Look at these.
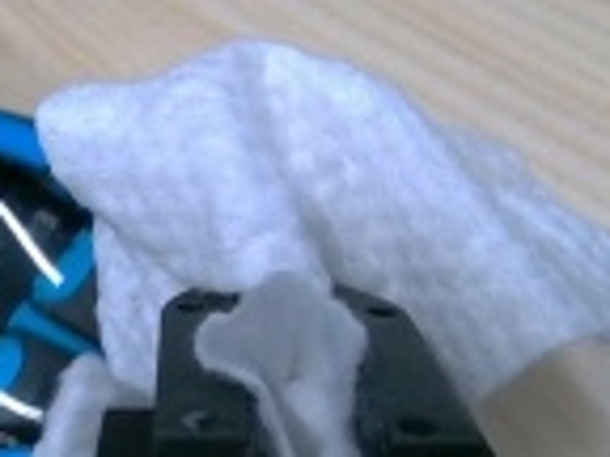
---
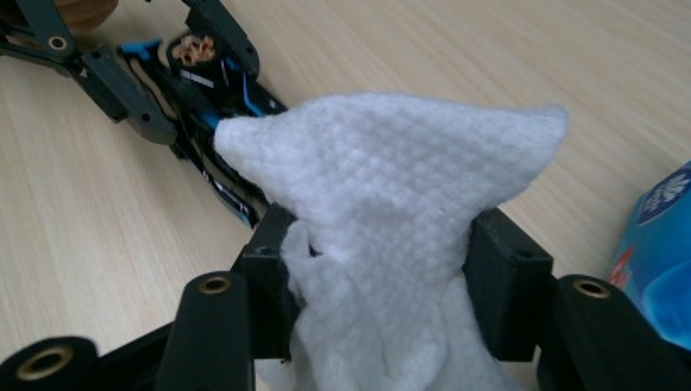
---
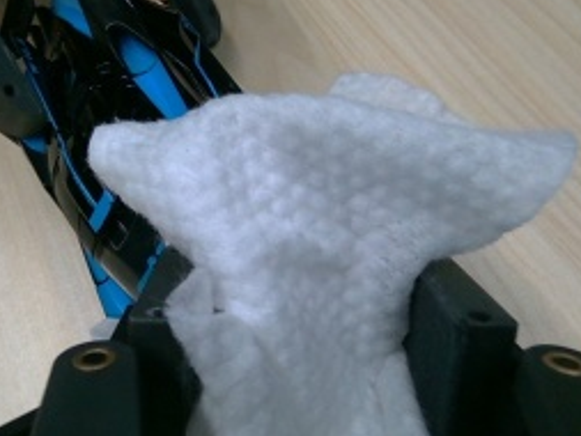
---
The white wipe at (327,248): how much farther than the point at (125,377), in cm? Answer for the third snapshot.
2.4 cm
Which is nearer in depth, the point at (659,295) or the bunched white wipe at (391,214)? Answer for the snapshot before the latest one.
The bunched white wipe at (391,214)
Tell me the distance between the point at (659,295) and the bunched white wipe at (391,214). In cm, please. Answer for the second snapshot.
10.2 cm
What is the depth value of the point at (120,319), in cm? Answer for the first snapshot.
9.7 cm
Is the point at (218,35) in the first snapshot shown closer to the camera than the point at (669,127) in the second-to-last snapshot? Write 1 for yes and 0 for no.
1
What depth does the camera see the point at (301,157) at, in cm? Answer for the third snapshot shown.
8.3 cm
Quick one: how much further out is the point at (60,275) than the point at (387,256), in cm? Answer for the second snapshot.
7.4 cm
